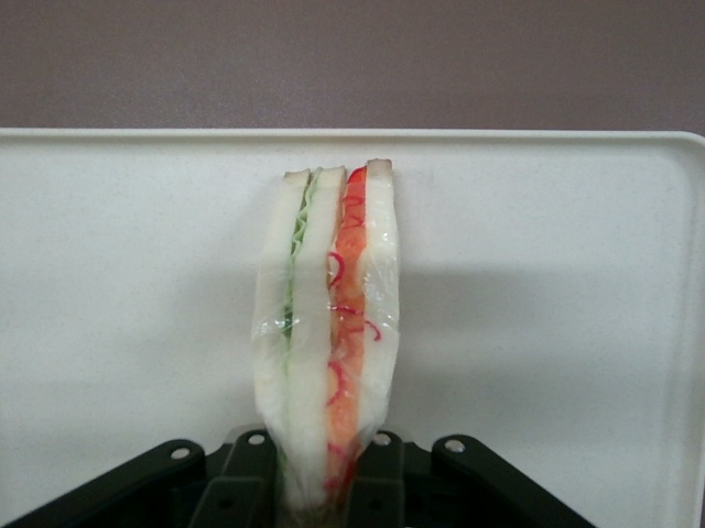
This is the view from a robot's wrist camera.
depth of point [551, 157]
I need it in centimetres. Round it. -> 20 centimetres.
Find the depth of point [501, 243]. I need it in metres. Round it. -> 0.21 metres.
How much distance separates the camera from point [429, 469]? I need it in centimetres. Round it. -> 11 centimetres.
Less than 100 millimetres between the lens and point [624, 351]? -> No.
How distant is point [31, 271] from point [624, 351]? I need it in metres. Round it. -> 0.29 metres.
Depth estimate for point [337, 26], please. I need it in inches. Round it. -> 8 inches.
